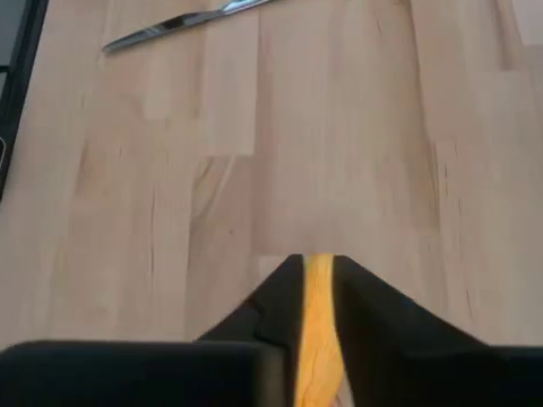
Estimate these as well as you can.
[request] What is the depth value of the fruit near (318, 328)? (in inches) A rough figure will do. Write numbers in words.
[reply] Eight inches
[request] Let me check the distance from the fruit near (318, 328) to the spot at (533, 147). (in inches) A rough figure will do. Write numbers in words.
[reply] Nine inches
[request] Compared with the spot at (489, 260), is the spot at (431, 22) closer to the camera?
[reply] No
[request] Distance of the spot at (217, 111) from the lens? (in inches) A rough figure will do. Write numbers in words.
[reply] Twelve inches
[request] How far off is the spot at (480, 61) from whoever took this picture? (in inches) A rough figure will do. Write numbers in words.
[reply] Twelve inches
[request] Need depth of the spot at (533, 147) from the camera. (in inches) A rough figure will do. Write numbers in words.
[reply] Eleven inches
